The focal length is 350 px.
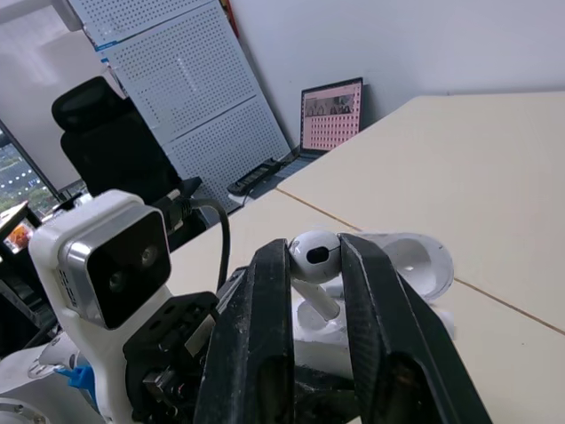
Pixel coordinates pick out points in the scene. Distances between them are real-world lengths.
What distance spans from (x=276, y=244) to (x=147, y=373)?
0.273 feet

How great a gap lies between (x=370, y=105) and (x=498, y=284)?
0.762 meters

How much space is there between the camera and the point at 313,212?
56.7cm

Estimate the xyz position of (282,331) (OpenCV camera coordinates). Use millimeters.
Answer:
(0, 21, 63)

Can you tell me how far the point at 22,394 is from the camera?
0.565ft

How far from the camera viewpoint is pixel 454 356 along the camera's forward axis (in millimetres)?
61

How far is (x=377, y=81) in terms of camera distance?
0.896 m

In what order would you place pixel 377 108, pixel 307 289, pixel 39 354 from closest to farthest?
pixel 307 289 → pixel 39 354 → pixel 377 108

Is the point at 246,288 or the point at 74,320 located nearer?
the point at 246,288

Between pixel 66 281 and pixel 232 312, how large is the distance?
0.267 ft

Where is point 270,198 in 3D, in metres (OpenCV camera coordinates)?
(-0.024, -0.026, 0.687)

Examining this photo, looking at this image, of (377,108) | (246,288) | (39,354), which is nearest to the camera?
(246,288)

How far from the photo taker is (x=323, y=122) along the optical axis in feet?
3.670

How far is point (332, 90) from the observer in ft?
3.405

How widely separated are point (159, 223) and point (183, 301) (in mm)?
38

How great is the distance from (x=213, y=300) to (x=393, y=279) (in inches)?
3.96

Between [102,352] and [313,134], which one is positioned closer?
[102,352]

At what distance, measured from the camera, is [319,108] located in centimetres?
112.3

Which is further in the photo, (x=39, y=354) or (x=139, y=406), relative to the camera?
(x=39, y=354)

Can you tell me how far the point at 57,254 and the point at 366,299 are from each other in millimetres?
103

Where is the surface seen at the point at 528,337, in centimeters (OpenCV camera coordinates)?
(18.0, 9.2, 25.0)

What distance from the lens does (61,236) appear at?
0.117 meters

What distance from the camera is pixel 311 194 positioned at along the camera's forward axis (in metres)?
0.629
